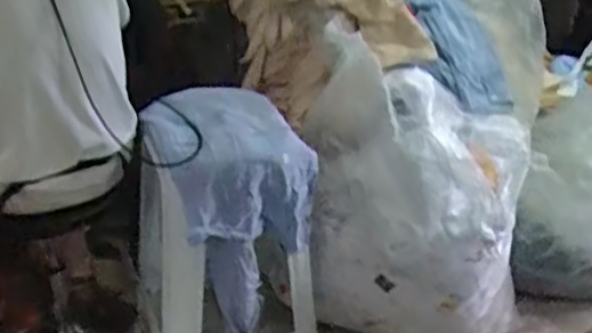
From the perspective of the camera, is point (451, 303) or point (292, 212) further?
point (451, 303)

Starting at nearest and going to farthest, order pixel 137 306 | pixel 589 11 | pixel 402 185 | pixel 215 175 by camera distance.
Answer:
1. pixel 215 175
2. pixel 402 185
3. pixel 137 306
4. pixel 589 11

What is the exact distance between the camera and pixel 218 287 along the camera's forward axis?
1.51 meters

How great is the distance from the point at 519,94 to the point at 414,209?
50.0cm

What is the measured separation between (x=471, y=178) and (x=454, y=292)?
10.93 inches

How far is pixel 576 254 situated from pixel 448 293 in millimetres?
437

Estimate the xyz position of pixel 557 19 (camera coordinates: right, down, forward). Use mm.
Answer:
(850, -477, 2422)

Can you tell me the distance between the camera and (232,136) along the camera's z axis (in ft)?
4.69

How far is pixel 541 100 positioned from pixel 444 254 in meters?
0.52

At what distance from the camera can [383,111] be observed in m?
1.65

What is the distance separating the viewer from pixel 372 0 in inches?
73.63

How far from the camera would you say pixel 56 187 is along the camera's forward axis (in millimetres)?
1440

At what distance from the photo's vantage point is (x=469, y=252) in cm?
171.1

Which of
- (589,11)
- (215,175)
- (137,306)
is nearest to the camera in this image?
(215,175)

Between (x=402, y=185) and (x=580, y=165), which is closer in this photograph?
(x=402, y=185)

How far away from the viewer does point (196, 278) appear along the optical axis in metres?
1.50

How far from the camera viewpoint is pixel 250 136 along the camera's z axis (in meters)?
1.39

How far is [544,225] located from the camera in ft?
6.30

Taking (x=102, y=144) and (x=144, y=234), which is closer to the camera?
(x=102, y=144)

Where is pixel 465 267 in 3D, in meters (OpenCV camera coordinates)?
(0.400, 0.239, 1.720)

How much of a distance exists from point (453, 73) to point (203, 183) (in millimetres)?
725

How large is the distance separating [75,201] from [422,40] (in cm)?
92.1

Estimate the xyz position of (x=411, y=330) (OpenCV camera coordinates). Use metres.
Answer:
(0.280, 0.398, 1.761)
